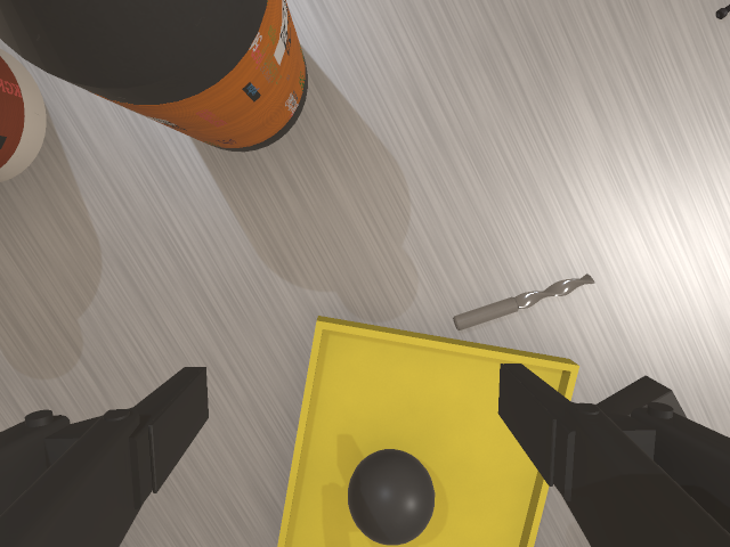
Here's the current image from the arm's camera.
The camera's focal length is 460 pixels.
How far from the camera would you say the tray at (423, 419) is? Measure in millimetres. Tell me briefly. Roughly 246 millimeters from the viewpoint.
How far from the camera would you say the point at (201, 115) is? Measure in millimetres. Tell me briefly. Roughly 143 millimeters from the viewpoint.
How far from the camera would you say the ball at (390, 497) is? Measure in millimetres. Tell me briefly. Roughly 209 millimeters from the viewpoint.
